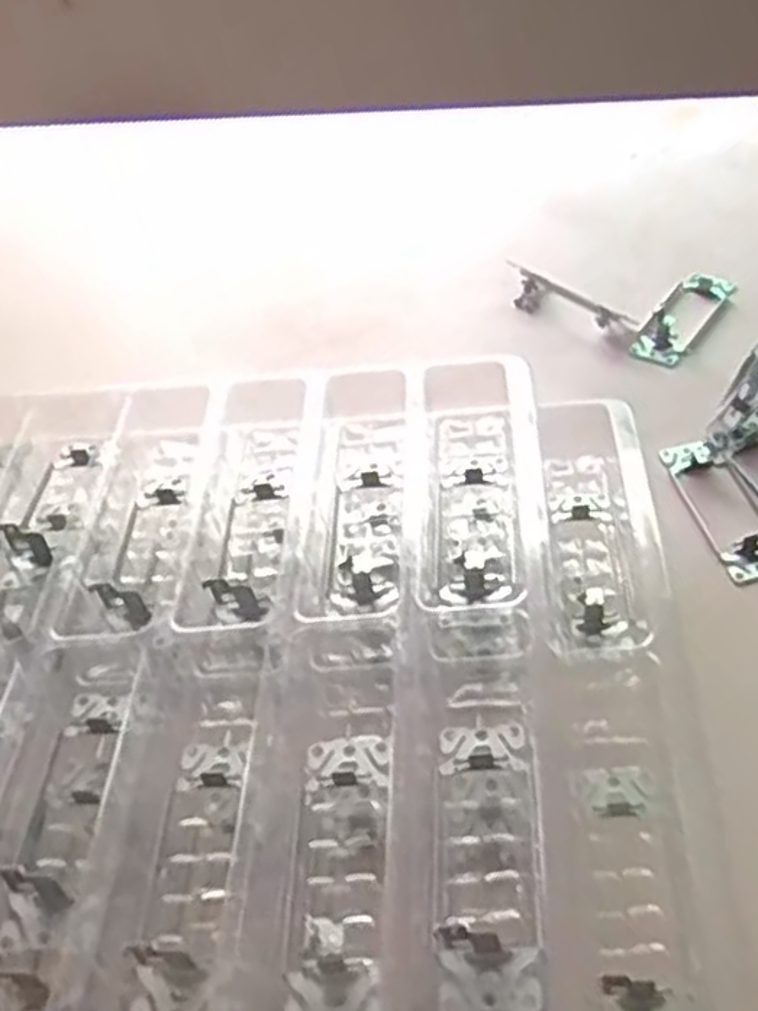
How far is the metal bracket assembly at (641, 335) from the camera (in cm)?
68.6
